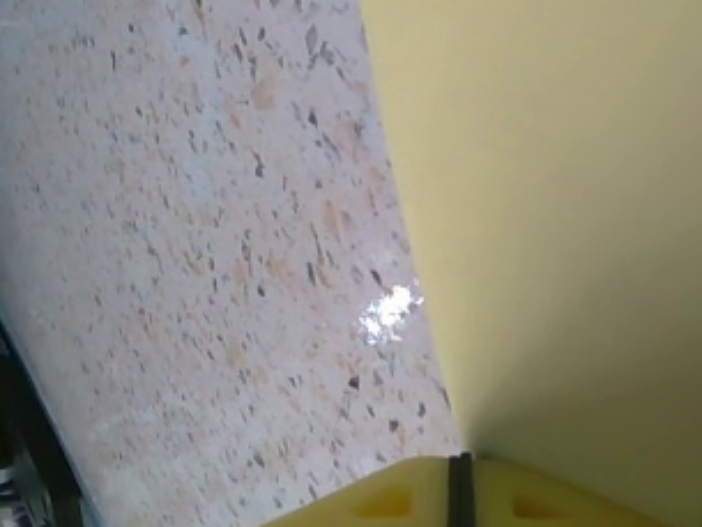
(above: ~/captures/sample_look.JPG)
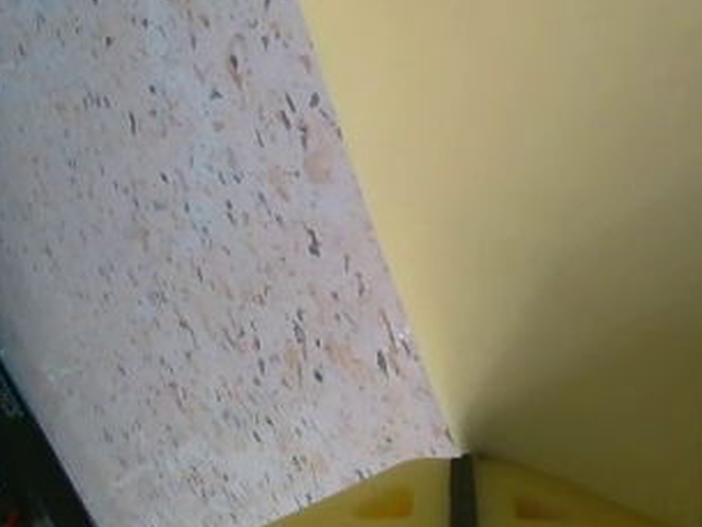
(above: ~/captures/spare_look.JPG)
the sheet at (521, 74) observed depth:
69 millimeters
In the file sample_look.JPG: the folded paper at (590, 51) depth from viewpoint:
64 millimeters
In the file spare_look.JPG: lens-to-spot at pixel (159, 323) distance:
184 millimeters
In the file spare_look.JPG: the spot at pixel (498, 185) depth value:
76 millimeters
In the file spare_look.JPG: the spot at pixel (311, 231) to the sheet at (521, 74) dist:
50 millimeters
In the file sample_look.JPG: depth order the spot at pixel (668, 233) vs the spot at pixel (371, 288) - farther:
the spot at pixel (371, 288)
